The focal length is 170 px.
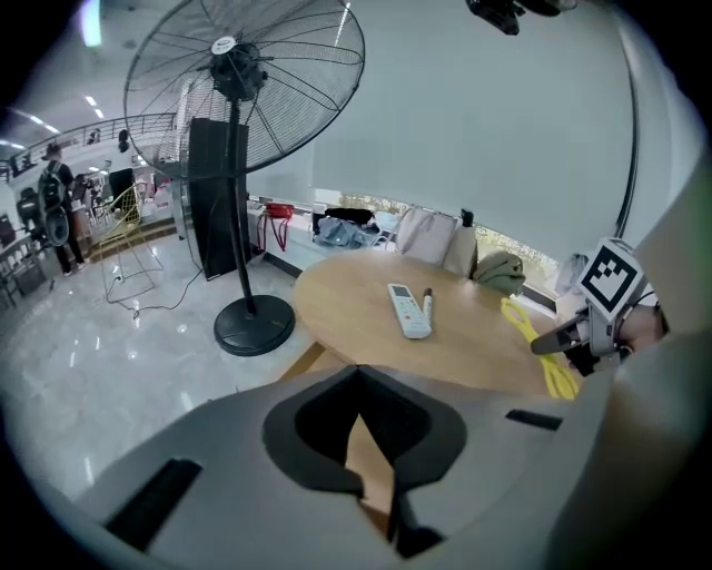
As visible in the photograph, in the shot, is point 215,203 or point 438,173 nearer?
point 438,173

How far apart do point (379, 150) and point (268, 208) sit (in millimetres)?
861

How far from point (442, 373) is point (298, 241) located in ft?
3.32

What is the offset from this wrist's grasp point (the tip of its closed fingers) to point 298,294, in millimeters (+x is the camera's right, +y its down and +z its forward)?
(-117, -35, 211)

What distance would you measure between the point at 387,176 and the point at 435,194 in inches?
10.19

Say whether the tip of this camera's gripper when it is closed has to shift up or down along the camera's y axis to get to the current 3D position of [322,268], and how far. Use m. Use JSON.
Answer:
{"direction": "up", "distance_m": 0.095}

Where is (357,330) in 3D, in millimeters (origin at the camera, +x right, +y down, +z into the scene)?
(6, 73, 264)

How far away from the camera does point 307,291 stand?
1.098 feet

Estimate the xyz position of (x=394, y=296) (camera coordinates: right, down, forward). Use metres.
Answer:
(0.080, 0.023, 0.326)

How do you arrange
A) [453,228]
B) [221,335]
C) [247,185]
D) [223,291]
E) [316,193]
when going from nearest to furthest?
[453,228] → [221,335] → [223,291] → [316,193] → [247,185]

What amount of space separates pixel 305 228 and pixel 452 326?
3.045ft

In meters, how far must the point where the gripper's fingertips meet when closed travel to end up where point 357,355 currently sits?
0.12

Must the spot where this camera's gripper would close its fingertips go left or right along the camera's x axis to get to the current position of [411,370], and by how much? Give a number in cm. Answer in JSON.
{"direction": "right", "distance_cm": 7.0}

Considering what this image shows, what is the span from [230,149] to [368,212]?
0.63 meters

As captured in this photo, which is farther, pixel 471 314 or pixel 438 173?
pixel 438 173

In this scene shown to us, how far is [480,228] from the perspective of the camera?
0.69 m

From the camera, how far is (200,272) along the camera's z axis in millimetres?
1046

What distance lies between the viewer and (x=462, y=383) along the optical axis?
7.53 inches

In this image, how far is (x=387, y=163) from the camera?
2.405 feet

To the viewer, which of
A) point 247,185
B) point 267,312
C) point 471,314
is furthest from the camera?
point 247,185

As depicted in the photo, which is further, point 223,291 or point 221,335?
point 223,291

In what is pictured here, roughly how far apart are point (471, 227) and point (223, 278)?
1.47 m

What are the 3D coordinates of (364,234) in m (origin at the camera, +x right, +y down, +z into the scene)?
(0.047, -0.234, 0.750)

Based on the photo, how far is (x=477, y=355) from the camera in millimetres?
236

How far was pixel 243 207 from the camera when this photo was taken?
1031mm

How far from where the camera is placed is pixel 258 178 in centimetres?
130.8

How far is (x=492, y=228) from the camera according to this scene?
0.62 m
